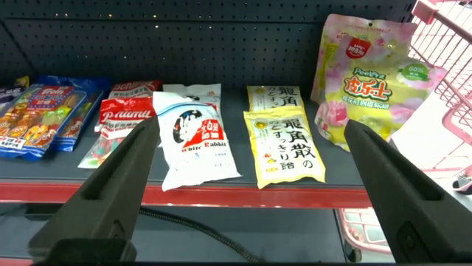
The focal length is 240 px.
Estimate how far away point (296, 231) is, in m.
0.707
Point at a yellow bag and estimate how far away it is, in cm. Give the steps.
Position in the image: (287, 159)
Opposite edges: (253, 152), (313, 141)
Span in the image = √((313 - 253)² + (152 - 141)²) = 61 px
Physical span ≈ 11.3 cm
Distance = focal length · physical span / span in the image = 240 · 11.3 / 61 = 44.5 cm
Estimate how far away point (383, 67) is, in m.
0.385
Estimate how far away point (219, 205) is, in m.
0.419
